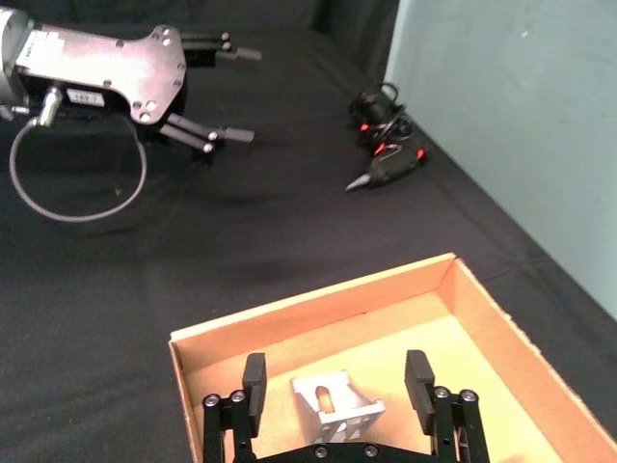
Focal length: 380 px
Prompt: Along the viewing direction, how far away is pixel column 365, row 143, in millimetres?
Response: 437 millimetres

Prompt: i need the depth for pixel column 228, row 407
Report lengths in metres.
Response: 0.134 metres

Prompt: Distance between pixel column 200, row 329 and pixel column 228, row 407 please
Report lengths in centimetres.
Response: 8.1 centimetres

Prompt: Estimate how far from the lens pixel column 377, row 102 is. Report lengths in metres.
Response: 0.417 metres

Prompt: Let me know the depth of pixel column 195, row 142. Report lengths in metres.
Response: 0.243 metres

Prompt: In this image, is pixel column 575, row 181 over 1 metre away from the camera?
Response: no

